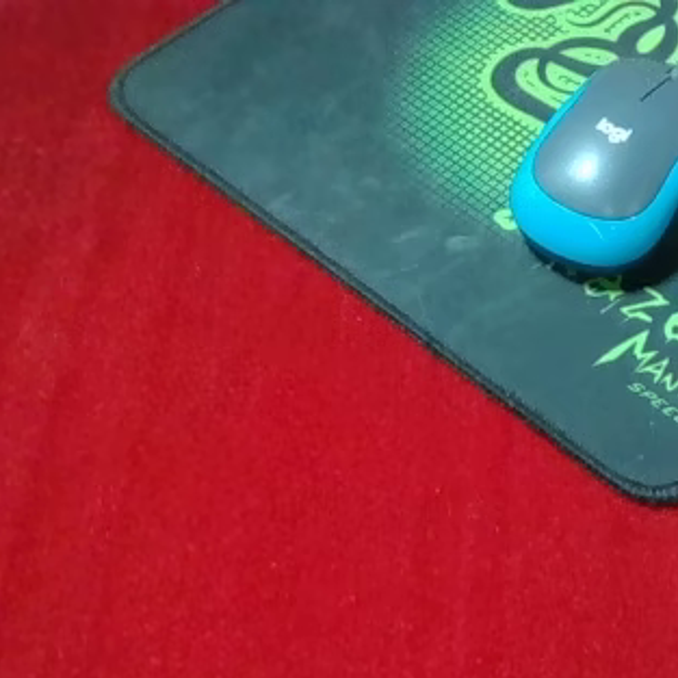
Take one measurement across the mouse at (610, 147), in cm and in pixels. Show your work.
True span ~ 5.2 cm
Edge pixels: (563, 103), (677, 209)
Span in pixels = sqrt((677 - 563)**2 + (209 - 103)**2) = 156 px
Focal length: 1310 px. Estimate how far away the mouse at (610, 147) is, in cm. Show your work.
Distance from the camera = focal length * true span / span in pixels = 1310 * 5.2 / 156 = 43.7 cm
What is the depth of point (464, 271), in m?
0.445
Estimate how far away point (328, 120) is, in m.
0.484
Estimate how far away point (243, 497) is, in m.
0.406
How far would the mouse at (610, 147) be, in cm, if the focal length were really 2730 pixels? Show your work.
Distance from the camera = focal length * true span / span in pixels = 2730 * 5.2 / 156 = 91.0 cm
